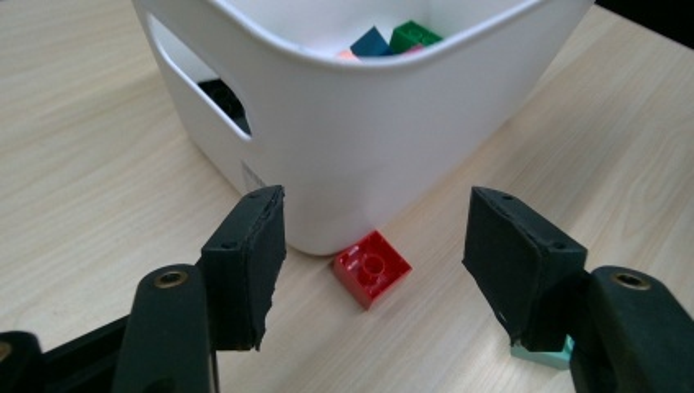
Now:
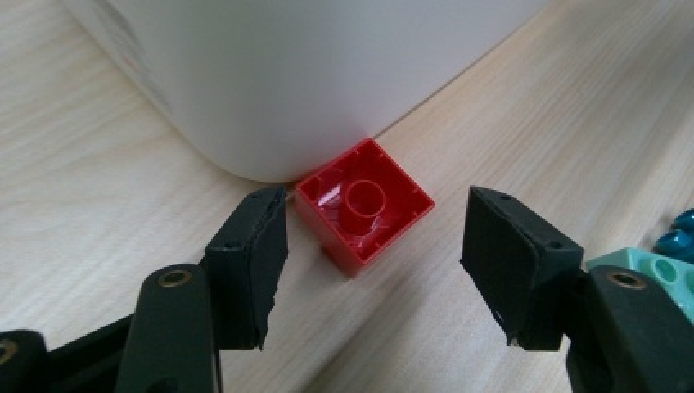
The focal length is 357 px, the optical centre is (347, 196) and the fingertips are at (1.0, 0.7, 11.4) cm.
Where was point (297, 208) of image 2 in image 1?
[334, 270]
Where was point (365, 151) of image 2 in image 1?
[373, 238]
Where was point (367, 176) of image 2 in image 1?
[375, 252]
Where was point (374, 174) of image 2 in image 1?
[378, 251]
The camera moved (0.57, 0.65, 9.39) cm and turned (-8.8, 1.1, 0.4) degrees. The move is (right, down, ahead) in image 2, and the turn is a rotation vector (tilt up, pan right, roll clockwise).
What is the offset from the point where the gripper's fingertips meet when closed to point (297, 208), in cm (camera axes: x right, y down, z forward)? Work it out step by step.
Same point in image 1: (334, 270)
Lens distortion: small
Without the rotation = (334, 270) rotated by (8.8, -1.1, -0.4) degrees = (328, 214)
Shift in x = 328 - 297 = 31 px
Pixels from centre = 328 - 347 = -19 px
Depth = (focal length * move right - pixels from centre * move ahead) / shift = (357 * 0.57 - (-19) * 9.39) / 31 = (203.49 - (-178.41)) / 31 = 381.9 / 31 = 12.3 cm
Right of the camera = (x - centre x) * depth / focal length = (297 - 347) * 12.3 / 357 = -1.7 cm
Down from the camera = (y - centre y) * depth / focal length = (208 - 196) * 12.3 / 357 = 0.4 cm
Offset = (right, down, depth) - fingertips = (-1.7, 0.4, 12.3) - (1.0, 0.7, 11.4) = (-2.7, -0.3, 0.9) cm
Between the fingers? maybe
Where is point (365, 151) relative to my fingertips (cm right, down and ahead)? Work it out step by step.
Same point in image 1: (373, 238)
Lens distortion: small
Without the rotation = (373, 238) rotated by (8.8, -1.1, -0.4) degrees = (366, 183)
Shift in y = 183 - 151 = 32 px
Pixels from centre = 183 - 196 = -13 px
Depth = (focal length * move down - pixels from centre * move ahead) / shift = (357 * 0.65 - (-13) * 9.39) / 32 = (232.05 - (-122.07)) / 32 = 354.12 / 32 = 11.1 cm
Right of the camera = (x - centre x) * depth / focal length = (365 - 347) * 11.1 / 357 = 0.6 cm
Down from the camera = (y - centre y) * depth / focal length = (151 - 196) * 11.1 / 357 = -1.4 cm
Offset = (right, down, depth) - fingertips = (0.6, -1.4, 11.1) - (1.0, 0.7, 11.4) = (-0.4, -2.1, -0.3) cm
Between the fingers? no
